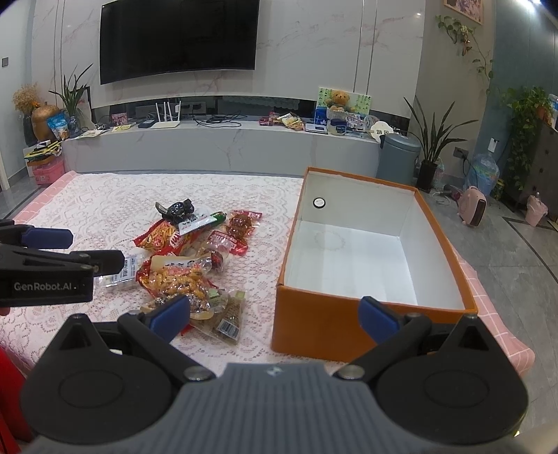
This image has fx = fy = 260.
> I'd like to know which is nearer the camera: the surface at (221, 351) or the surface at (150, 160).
surface at (221, 351)
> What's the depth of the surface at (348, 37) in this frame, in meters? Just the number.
1.31
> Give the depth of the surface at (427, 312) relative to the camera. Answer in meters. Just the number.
0.21
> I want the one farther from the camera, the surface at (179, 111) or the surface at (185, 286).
surface at (179, 111)
